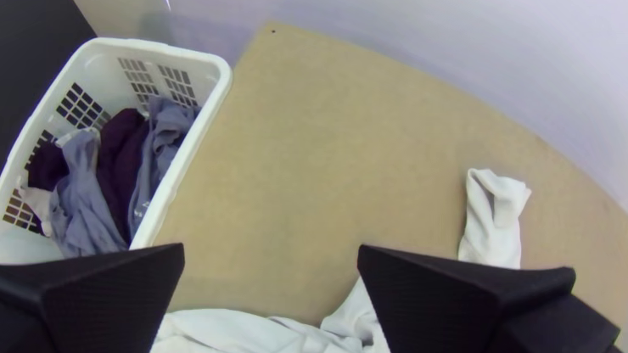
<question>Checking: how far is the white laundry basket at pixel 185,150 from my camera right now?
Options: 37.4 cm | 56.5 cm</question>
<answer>37.4 cm</answer>
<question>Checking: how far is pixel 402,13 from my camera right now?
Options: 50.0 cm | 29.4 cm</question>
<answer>50.0 cm</answer>
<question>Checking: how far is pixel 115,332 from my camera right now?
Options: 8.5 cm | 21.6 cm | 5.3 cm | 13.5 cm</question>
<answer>5.3 cm</answer>
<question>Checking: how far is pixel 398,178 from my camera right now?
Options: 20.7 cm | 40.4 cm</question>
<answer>40.4 cm</answer>
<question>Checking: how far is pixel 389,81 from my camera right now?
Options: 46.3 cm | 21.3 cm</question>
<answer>46.3 cm</answer>
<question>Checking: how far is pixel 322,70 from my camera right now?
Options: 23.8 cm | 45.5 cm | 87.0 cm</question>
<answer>45.5 cm</answer>
